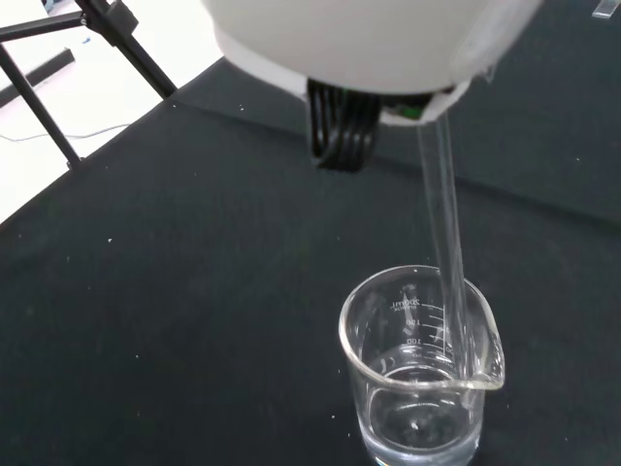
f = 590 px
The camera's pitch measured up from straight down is 45°.
